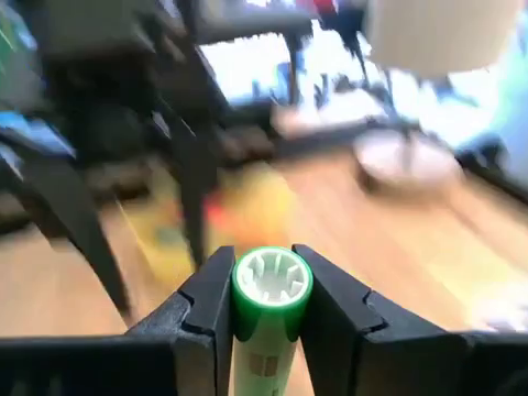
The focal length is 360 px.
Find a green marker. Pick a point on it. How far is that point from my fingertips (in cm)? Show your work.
Where the fingertips would meet: pixel (267, 258), depth ≈ 10.9 cm
Green marker: pixel (273, 278), depth ≈ 8.5 cm
Ahead = object depth - fingertip depth = 8.5 - 10.9 = -2.4 cm
Right of the fingertips ≈ -0.1 cm
Down from the fingertips ≈ 0.1 cm
Distance = √(ahead² + right² + down²) = √((-2.4)² + (-0.1)² + 0.1²) = 2.4 cm
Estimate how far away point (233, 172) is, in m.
0.234
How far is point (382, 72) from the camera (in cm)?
41.6
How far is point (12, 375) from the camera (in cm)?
3.5
